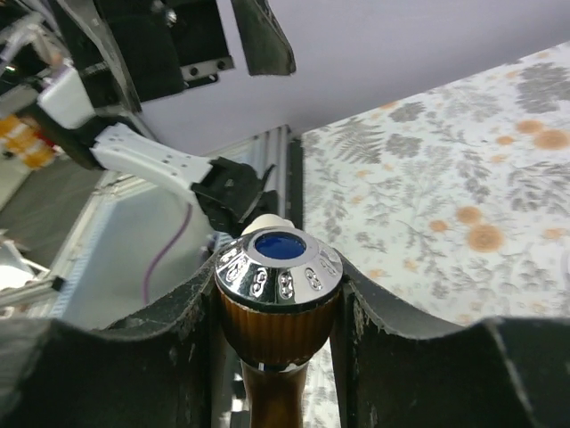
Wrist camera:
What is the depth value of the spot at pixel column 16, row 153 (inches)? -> Looks like 159.0 inches.
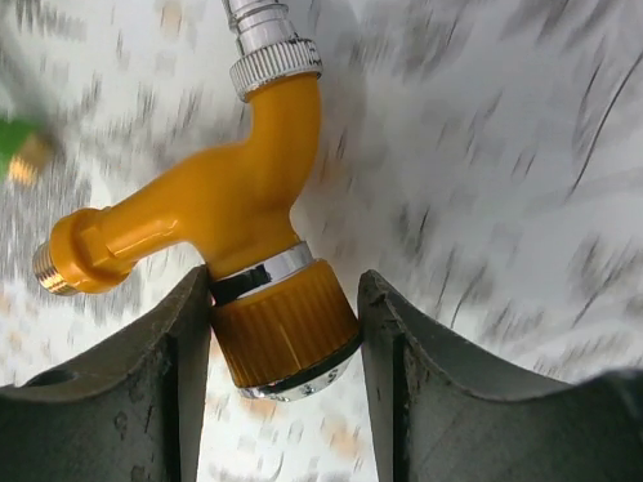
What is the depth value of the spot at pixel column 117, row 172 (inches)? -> Looks like 7.5 inches.
